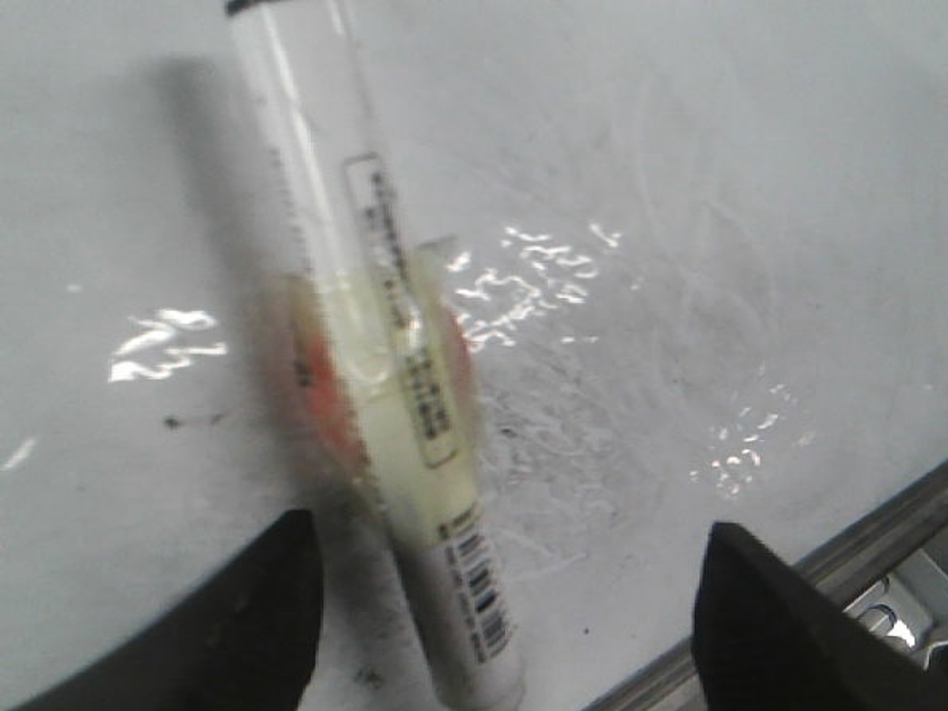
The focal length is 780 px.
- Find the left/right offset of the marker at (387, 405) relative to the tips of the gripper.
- 1.6 centimeters to the left
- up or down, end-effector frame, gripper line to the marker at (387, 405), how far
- 2.8 centimeters up
